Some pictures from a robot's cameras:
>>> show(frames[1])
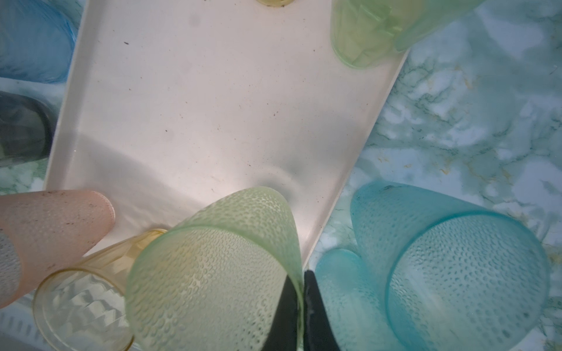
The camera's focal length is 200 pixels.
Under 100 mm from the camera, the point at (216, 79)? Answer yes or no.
no
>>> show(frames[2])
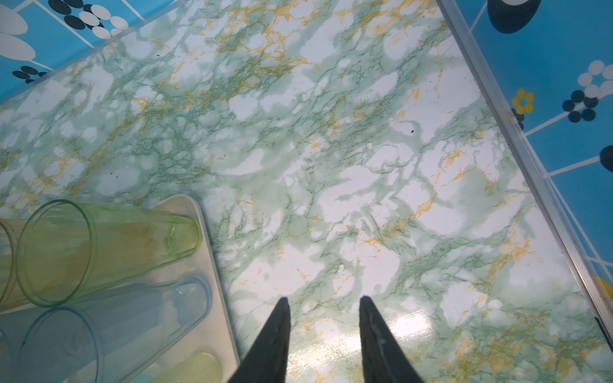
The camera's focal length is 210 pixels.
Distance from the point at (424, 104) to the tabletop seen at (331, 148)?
134 mm
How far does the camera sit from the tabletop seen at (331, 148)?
297 mm
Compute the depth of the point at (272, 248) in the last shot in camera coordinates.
292 mm
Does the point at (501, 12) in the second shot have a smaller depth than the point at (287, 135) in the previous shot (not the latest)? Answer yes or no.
no
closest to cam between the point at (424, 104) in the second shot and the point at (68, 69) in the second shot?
the point at (424, 104) in the second shot
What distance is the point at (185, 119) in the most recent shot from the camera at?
339 mm
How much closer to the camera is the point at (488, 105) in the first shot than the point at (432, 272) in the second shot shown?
61 mm
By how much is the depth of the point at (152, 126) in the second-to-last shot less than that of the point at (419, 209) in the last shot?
76 mm
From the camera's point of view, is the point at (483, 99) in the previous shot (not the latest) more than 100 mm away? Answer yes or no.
yes
